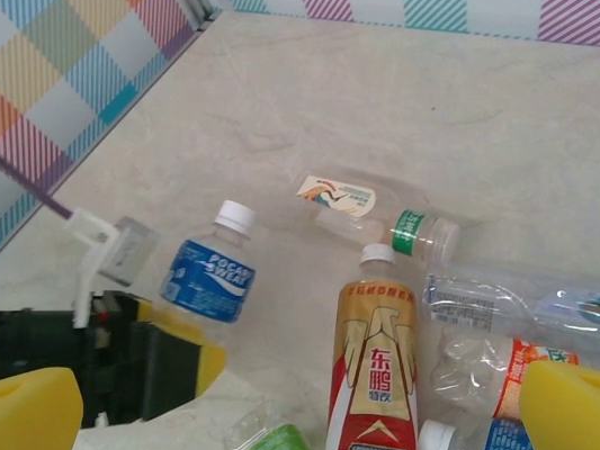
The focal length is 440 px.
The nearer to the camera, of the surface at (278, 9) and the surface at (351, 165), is the surface at (351, 165).
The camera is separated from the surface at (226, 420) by 15.5 inches.
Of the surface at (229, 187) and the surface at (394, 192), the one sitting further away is the surface at (229, 187).
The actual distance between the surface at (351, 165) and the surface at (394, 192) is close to 2.5 inches.
